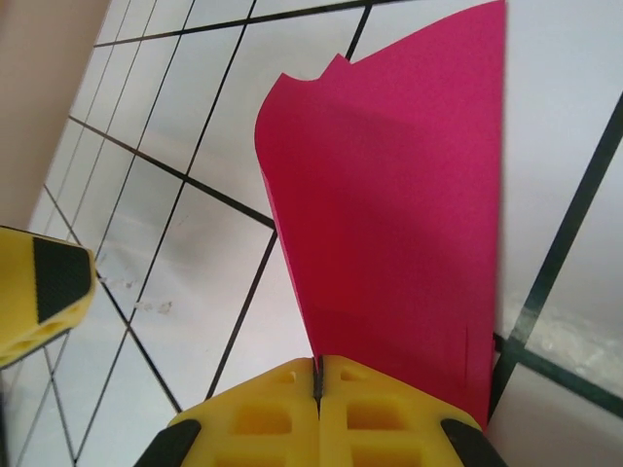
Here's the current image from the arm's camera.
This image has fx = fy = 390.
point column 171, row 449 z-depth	5.7 cm
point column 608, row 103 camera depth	9.1 cm
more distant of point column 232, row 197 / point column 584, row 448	point column 232, row 197
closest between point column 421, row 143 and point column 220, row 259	point column 421, row 143
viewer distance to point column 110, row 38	46.2 cm
